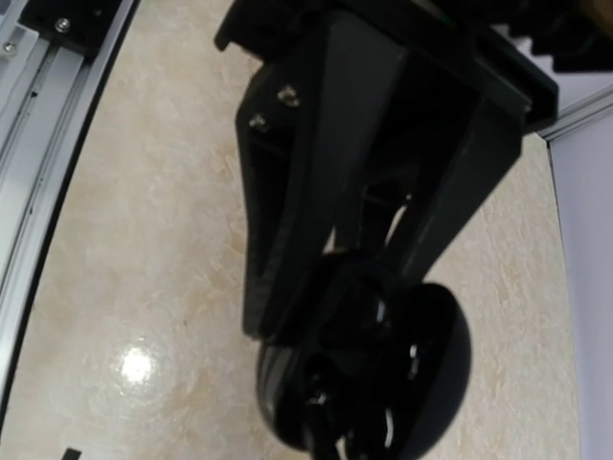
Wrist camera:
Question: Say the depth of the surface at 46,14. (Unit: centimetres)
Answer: Approximately 34.5 centimetres.

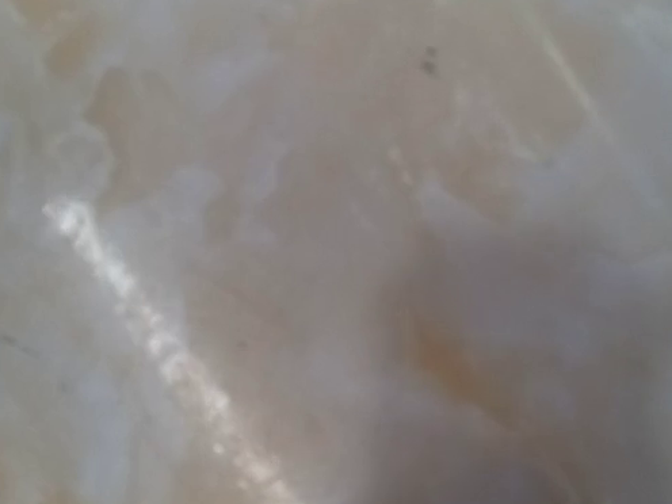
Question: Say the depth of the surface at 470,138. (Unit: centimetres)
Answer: Approximately 9.1 centimetres.

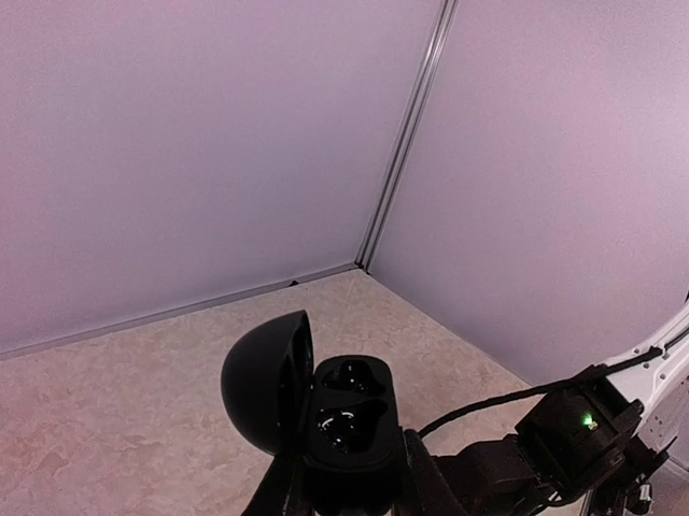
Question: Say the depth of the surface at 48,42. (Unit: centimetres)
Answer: Approximately 29.5 centimetres.

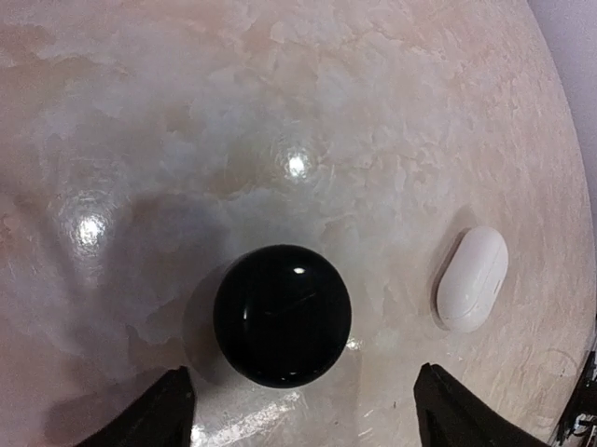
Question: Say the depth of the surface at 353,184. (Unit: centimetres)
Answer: Approximately 14.4 centimetres.

